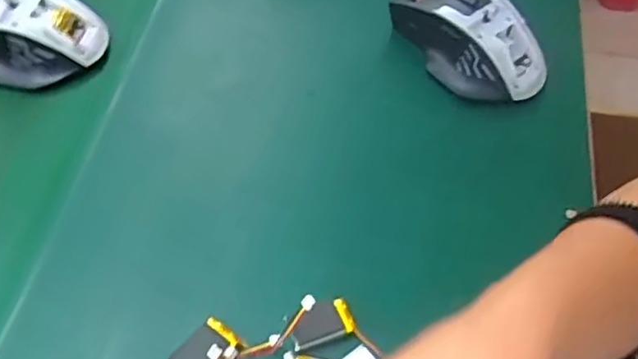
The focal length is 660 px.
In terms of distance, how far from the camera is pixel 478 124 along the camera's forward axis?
0.426m

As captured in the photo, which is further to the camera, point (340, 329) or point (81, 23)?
point (81, 23)

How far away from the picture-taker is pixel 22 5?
41.1 centimetres

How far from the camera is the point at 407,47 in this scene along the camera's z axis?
45.1cm

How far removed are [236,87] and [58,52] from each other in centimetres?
10.9

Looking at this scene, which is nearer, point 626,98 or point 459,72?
point 459,72

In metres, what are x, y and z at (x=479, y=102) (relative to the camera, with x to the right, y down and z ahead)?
(0.104, -0.050, 0.420)

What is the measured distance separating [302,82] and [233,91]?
45 mm

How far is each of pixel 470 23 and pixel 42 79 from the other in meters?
0.269

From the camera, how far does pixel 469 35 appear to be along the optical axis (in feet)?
1.341

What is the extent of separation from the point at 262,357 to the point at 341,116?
0.176 metres

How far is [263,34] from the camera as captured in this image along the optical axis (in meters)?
0.432

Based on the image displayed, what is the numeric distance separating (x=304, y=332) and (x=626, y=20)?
1675mm

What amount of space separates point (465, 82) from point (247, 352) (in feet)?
0.722

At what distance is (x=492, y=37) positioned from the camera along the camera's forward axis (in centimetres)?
41.8

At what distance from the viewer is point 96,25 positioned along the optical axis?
1.407 feet

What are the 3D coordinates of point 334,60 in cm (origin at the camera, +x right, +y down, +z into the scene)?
(1.1, -7.9, 43.6)

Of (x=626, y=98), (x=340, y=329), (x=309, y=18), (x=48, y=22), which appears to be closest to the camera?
(x=340, y=329)

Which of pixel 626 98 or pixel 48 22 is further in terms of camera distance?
pixel 626 98

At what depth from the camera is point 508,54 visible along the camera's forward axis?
16.63 inches

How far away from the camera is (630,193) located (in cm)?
35.6

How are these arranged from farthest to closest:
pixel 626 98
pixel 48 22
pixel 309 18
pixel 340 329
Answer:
pixel 626 98 → pixel 309 18 → pixel 48 22 → pixel 340 329

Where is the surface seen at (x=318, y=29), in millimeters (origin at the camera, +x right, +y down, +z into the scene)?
(0, -101, 445)
